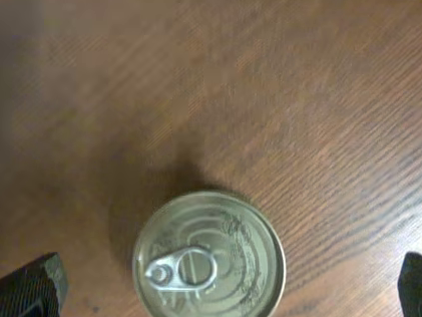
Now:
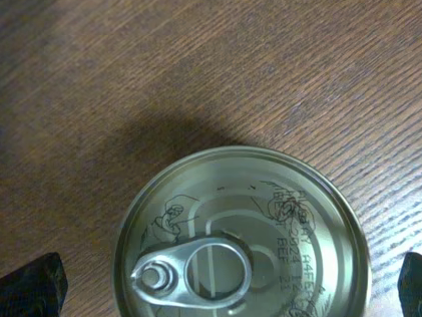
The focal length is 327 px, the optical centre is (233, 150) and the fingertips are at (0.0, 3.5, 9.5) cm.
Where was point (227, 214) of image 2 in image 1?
[199, 232]
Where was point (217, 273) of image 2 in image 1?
[196, 268]
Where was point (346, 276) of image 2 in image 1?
[273, 264]
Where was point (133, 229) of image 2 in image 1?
[145, 245]
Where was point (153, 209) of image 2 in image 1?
[156, 233]
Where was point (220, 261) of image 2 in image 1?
[197, 261]
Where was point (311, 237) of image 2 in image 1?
[249, 242]
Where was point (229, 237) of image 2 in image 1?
[201, 246]
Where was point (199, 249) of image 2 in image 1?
[184, 254]
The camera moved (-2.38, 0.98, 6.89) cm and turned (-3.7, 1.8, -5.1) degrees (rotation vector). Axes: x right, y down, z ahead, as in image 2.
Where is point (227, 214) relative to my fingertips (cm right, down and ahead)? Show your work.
Match in image 1: (199, 232)
Lens distortion: small
Without the rotation = (199, 232) rotated by (3.7, -1.8, 5.1) degrees = (183, 206)
Disparity in x = 183 - 227 = -44 px
Pixels from centre = 183 - 233 = -50 px
Depth = (focal length · move right - pixels from centre · move ahead) / disparity = (327 · (-2.38) - (-50) · 6.89) / (-44) = (-778.26 - (-344.5)) / (-44) = -433.76 / (-44) = 9.9 cm
Right of the camera = (x - centre x) · depth / focal length = (227 - 233) · 9.9 / 327 = -0.2 cm
Down from the camera = (y - centre y) · depth / focal length = (214 - 150) · 9.9 / 327 = 1.9 cm
Offset = (right, down, depth) - fingertips = (-0.2, 1.9, 9.9) - (0.0, 3.5, 9.5) = (-0.2, -1.6, 0.4) cm
Between the fingers? maybe
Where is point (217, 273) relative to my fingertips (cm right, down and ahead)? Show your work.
Match in image 1: (196, 268)
Lens distortion: small
Without the rotation = (196, 268) rotated by (3.7, -1.8, 5.1) degrees = (177, 241)
Disparity in x = 177 - 217 = -40 px
Pixels from centre = 177 - 233 = -56 px
Depth = (focal length · move right - pixels from centre · move ahead) / disparity = (327 · (-2.38) - (-56) · 6.89) / (-40) = (-778.26 - (-385.84)) / (-40) = -392.42 / (-40) = 9.8 cm
Right of the camera = (x - centre x) · depth / focal length = (217 - 233) · 9.8 / 327 = -0.5 cm
Down from the camera = (y - centre y) · depth / focal length = (273 - 150) · 9.8 / 327 = 3.7 cm
Offset = (right, down, depth) - fingertips = (-0.5, 3.7, 9.8) - (0.0, 3.5, 9.5) = (-0.5, 0.2, 0.3) cm
Between the fingers? yes
